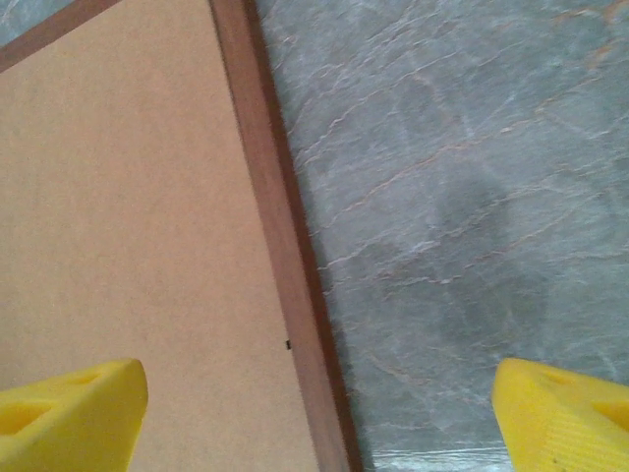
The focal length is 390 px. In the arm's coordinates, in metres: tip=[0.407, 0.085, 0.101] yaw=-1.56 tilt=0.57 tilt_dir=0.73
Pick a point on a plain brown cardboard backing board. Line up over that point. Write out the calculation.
Plain brown cardboard backing board: at (134, 255)
Where the gripper would land: (391, 306)
Gap right in the picture ≈ -0.147 m
Gap up in the picture ≈ 0.018 m
Picture right, in the arm's axes = (cos(yaw), sin(yaw)) = (cos(-1.56), sin(-1.56)) = (0.011, -1.000)
Picture up, in the arm's axes = (-sin(yaw), cos(yaw)) = (1.000, 0.011)
Move = gap right * picture right + gap up * picture up = -0.147 * (0.011, -1.000) + 0.018 * (1.000, 0.011) = (0.016, 0.147) m
Goal = tip + move = (0.407, 0.085) + (0.016, 0.147) = (0.423, 0.232) m
Length of the move = sqrt(0.016^2 + 0.147^2) = 0.148 m
Lined up before the move (within 0.02 m)? 0.148 >= 0.02, so no
